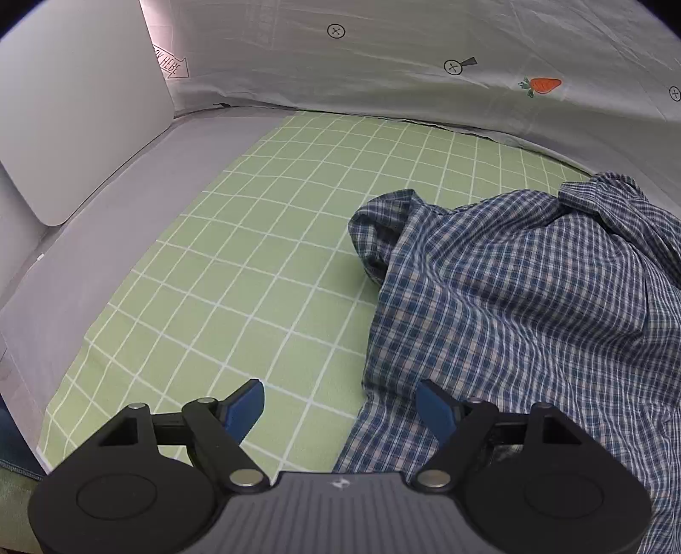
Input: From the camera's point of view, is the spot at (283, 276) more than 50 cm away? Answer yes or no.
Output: No.
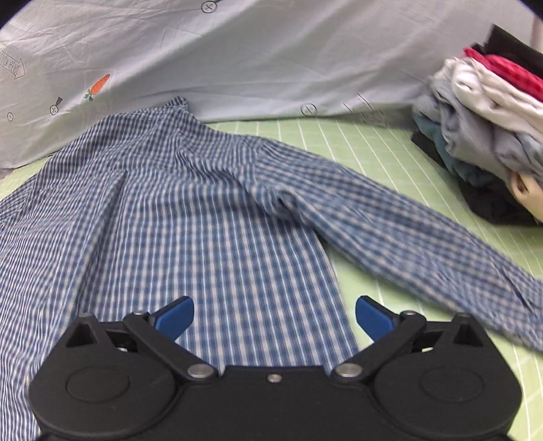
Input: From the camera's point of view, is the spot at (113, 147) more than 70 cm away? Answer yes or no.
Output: No.
